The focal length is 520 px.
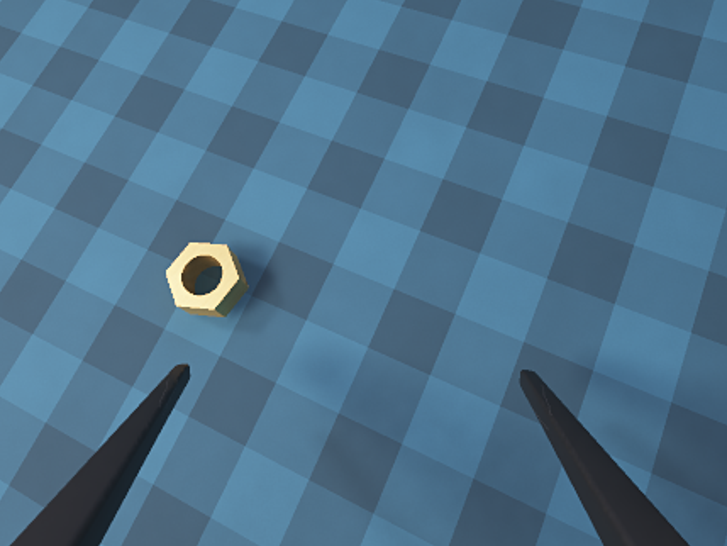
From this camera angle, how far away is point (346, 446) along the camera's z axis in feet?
0.612

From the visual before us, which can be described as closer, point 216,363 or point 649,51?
point 216,363

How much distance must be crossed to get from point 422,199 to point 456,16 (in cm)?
9.4

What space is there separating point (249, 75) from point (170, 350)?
0.426ft

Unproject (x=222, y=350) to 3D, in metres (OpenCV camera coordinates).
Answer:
(-0.055, 0.030, 0.200)

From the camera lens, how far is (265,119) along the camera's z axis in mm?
231

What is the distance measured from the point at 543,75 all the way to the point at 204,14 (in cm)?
16.4

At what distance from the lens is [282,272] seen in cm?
20.8

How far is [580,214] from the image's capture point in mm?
207

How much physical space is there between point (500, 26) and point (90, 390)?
0.233 metres

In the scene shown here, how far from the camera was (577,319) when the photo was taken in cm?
19.4

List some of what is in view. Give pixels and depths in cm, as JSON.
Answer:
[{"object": "nut", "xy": [194, 268], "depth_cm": 20.4}]

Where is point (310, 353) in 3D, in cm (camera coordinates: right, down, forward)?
(-2.0, 3.1, 19.8)

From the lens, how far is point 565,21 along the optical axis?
235mm

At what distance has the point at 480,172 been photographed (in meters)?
0.215

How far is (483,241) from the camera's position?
0.206 metres

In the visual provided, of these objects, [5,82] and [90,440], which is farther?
[5,82]
